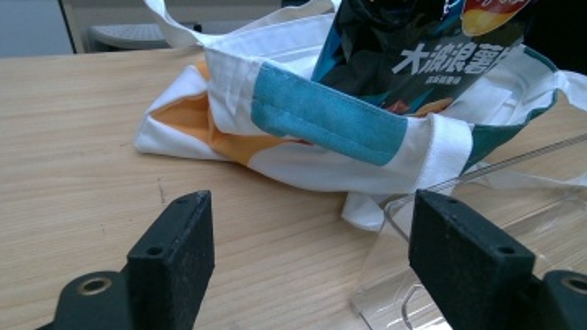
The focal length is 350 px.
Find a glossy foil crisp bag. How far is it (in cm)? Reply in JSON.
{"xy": [408, 49], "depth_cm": 21.6}
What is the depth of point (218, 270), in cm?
22.8
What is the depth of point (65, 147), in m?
0.301
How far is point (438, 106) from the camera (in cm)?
28.2
